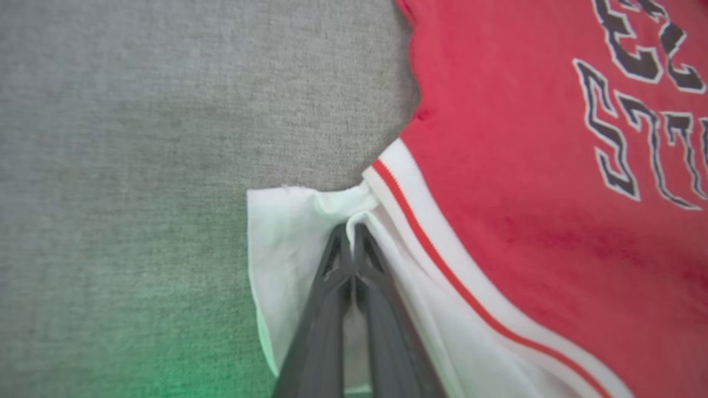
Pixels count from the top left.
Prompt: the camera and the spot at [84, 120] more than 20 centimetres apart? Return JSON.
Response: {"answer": false}

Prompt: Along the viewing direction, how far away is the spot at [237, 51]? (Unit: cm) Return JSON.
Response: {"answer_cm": 9}

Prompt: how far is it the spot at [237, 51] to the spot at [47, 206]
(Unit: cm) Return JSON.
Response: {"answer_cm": 7}

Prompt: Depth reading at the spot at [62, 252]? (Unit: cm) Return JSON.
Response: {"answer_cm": 7}

